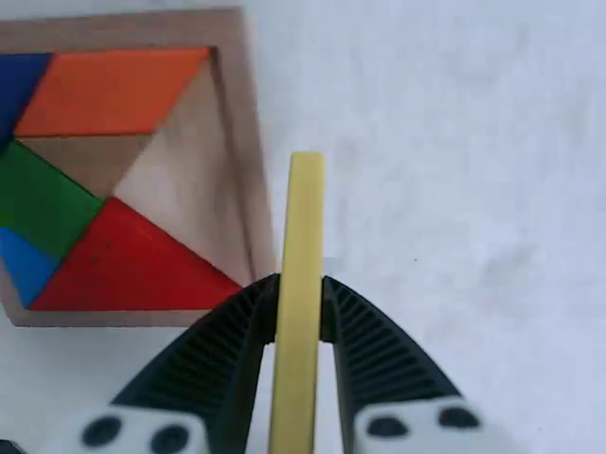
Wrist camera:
Query: what depth is the point at (187, 368) at
(in inches)
Result: 3.6 inches
Query: depth check: the point at (565, 322) vs the point at (285, 86), which is farther
Result: the point at (565, 322)
Query: What distance separates the point at (531, 113) from the camera? (in inches)
Result: 5.7 inches
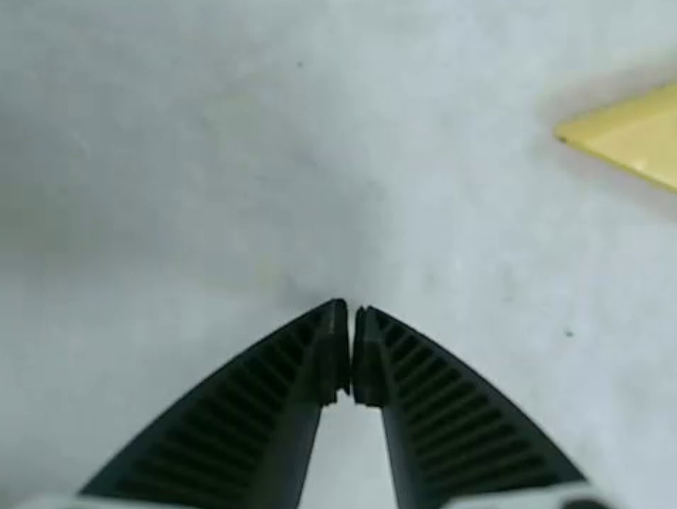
Query: what depth is the point at (333, 241) at
(in inches)
Result: 4.9 inches
Query: depth check: the point at (55, 394) vs the point at (545, 75), which is farther
Result: the point at (55, 394)
Query: What distance separates the point at (510, 74) from the camera? (in inches)
Result: 4.2 inches
